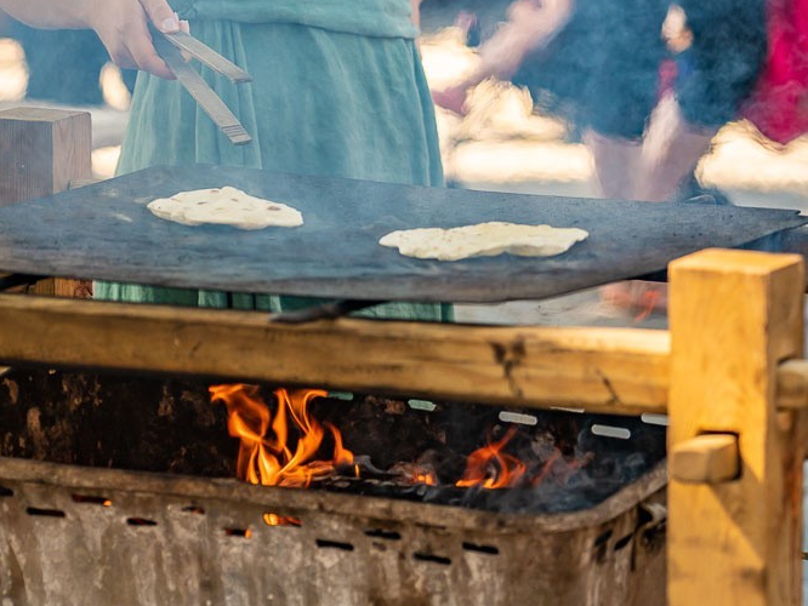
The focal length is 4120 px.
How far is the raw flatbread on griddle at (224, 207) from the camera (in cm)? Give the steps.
Edge pixels: (147, 205), (302, 216)
Physical span: about 15.0 cm
Span in pixels = sqrt((302 - 147)^2 + (216 - 205)^2) = 155 px
Distance from the camera = focal length * physical span / span in pixels = 4120 * 15.0 / 155 = 398.7 cm
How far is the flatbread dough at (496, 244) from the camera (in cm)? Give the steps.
Edge pixels: (380, 245), (588, 236)
Physical span: about 18.8 cm
Span in pixels = sqrt((588 - 380)^2 + (245 - 236)^2) = 208 px
Distance from the camera = focal length * physical span / span in pixels = 4120 * 18.8 / 208 = 372.4 cm
